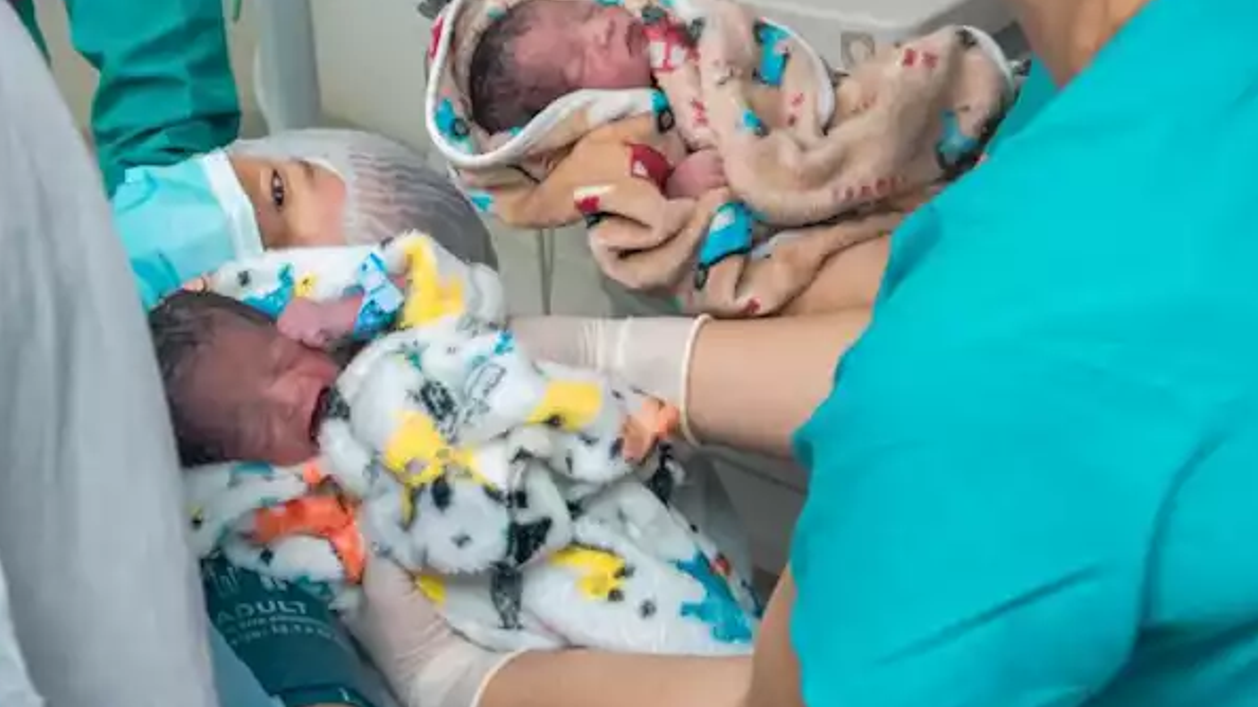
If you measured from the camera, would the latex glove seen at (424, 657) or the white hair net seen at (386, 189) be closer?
the latex glove
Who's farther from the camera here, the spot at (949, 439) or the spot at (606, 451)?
the spot at (606, 451)
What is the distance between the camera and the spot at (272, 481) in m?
1.35 metres
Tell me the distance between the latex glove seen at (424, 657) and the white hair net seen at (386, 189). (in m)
0.36 metres
